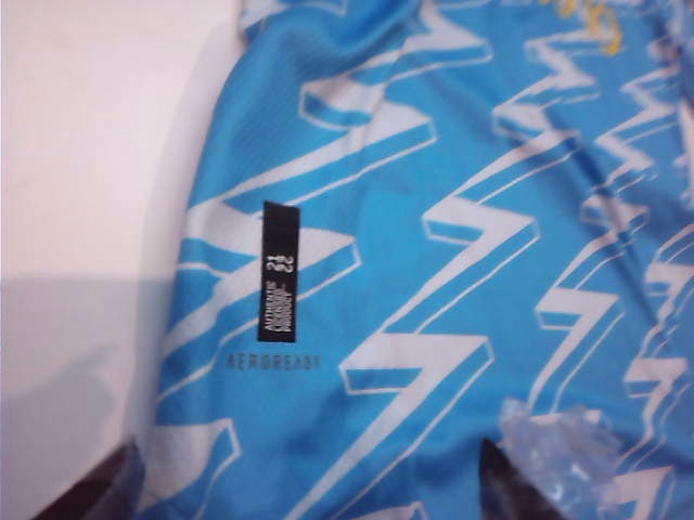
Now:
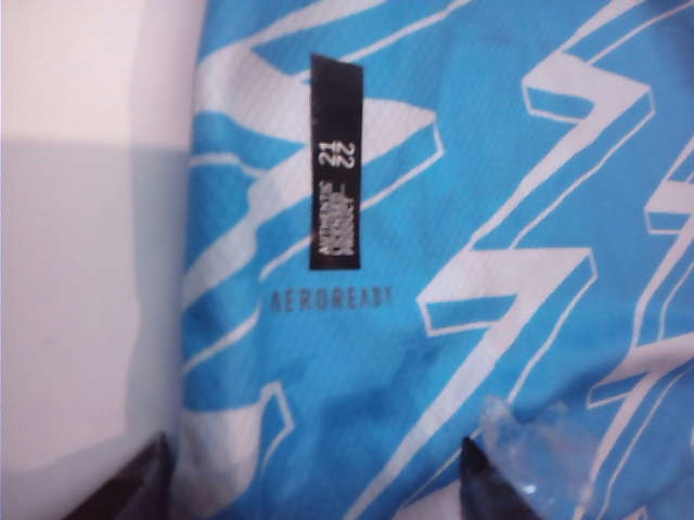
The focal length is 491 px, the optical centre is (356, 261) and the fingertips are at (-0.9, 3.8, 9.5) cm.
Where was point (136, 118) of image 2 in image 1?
[145, 245]
